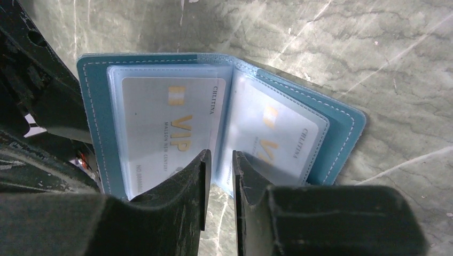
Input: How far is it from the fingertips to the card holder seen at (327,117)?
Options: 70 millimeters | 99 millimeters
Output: 70 millimeters
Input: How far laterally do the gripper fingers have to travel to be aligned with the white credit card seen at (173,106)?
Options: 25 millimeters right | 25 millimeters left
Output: 25 millimeters left
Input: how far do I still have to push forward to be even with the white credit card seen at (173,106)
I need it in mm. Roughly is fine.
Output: 9 millimeters.
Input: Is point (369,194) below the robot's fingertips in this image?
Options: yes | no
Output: yes
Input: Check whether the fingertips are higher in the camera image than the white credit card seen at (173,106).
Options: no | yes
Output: no
